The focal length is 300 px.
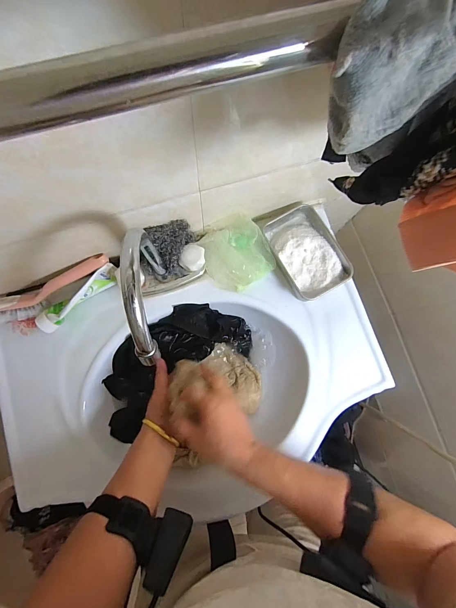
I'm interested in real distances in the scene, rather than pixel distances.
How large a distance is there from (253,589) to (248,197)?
43.7cm

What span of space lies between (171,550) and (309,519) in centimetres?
15.4

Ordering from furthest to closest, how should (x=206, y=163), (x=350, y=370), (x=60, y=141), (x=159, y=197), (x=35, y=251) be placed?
(x=350, y=370), (x=35, y=251), (x=159, y=197), (x=206, y=163), (x=60, y=141)

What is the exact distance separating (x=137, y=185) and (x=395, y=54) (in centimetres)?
28.1

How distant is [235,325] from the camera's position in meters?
0.55

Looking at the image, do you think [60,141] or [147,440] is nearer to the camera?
[60,141]

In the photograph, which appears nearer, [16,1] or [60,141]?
[16,1]

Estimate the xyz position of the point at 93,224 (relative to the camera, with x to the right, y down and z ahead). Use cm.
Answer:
(-17.2, -10.2, 38.5)

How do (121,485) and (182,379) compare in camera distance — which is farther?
(182,379)

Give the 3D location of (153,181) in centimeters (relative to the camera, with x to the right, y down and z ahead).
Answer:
(-8.2, -13.6, 33.3)

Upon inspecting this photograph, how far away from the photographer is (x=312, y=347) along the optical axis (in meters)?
0.50

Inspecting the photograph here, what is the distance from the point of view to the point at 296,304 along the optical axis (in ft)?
1.67

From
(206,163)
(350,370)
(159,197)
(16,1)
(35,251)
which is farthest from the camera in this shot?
(350,370)

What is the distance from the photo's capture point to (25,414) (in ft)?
1.52

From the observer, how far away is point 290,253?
509 millimetres

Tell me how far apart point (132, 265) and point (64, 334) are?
289 mm

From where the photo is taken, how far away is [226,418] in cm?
35.6

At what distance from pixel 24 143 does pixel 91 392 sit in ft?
1.24

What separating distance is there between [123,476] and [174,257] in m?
0.30

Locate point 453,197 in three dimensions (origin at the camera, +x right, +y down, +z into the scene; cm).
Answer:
(11.9, -5.6, 15.8)

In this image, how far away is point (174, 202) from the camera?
0.39 m

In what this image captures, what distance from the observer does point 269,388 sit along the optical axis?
0.55 meters

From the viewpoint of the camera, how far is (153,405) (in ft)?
1.45
